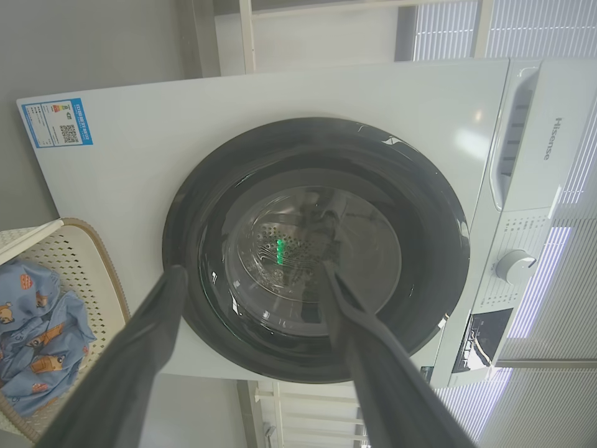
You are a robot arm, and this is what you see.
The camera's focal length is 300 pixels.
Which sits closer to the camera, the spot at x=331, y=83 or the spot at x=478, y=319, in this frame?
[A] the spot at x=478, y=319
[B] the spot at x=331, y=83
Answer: B
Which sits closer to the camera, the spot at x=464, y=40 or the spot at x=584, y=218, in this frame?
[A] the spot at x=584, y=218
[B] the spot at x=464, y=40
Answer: B
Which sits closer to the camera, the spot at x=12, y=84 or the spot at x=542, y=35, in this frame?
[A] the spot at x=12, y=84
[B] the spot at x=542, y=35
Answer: A
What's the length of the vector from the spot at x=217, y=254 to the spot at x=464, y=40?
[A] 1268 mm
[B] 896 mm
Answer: A
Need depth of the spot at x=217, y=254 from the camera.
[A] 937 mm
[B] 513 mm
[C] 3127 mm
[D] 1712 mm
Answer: B
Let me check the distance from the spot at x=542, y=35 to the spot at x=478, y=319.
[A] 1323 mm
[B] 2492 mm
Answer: A
